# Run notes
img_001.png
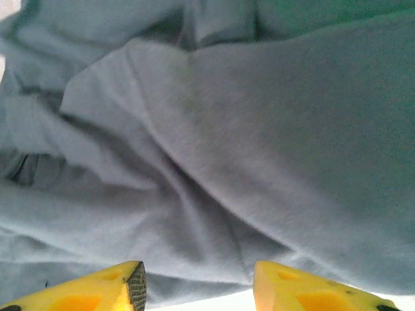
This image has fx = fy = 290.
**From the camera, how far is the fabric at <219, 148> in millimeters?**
Around 142 millimetres.

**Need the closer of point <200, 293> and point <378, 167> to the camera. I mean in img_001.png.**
Point <378, 167>.

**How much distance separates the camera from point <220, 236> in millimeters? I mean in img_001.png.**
Around 152 millimetres.

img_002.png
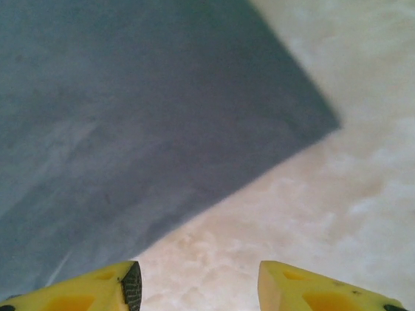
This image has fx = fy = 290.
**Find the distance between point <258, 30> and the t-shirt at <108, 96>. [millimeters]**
Around 140 millimetres.

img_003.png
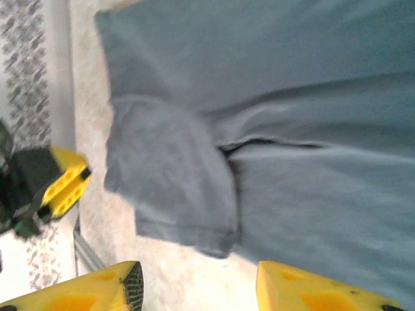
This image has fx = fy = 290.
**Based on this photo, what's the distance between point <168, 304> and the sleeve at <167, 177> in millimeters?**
Around 174 millimetres.

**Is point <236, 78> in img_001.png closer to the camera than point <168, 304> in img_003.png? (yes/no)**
Yes.

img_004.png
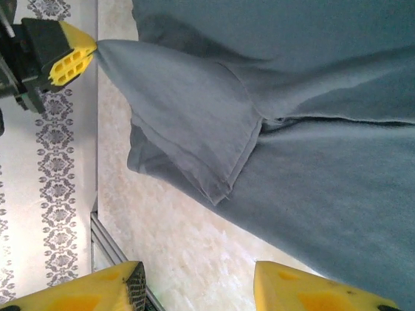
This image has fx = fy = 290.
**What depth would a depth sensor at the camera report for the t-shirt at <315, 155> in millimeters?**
Around 203 millimetres.

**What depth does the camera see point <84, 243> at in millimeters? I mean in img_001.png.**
Around 170 millimetres.

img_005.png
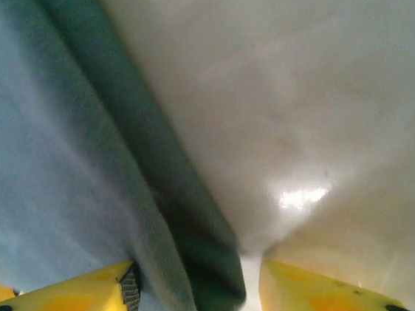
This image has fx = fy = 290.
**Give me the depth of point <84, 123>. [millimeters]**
Around 76 millimetres.

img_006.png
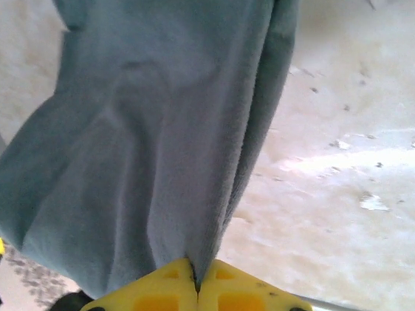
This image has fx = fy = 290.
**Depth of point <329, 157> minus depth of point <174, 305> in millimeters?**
Around 121 millimetres.

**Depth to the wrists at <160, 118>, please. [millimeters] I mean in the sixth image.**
Around 207 millimetres.

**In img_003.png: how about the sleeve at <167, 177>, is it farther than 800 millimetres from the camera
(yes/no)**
No.

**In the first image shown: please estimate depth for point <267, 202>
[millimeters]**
Around 139 millimetres.

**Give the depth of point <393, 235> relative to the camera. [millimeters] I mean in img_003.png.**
Around 166 millimetres.

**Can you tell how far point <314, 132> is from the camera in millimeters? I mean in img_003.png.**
Around 195 millimetres.

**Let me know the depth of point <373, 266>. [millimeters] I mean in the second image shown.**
Around 182 millimetres.

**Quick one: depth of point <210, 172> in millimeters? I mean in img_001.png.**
Around 143 millimetres.

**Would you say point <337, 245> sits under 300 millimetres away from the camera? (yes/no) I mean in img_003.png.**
Yes.

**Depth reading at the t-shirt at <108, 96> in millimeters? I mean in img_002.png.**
Around 260 millimetres.

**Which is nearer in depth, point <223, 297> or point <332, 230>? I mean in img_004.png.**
Point <332, 230>.

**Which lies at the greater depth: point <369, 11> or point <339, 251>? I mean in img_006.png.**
Point <339, 251>.

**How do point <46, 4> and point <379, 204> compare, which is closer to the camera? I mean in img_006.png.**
Point <379, 204>.

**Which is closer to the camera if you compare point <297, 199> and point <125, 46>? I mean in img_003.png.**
Point <297, 199>.

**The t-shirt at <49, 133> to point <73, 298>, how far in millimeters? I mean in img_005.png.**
Around 46 millimetres.

